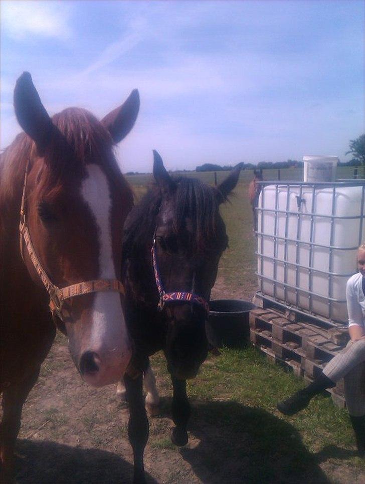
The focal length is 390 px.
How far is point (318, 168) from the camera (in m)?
4.254
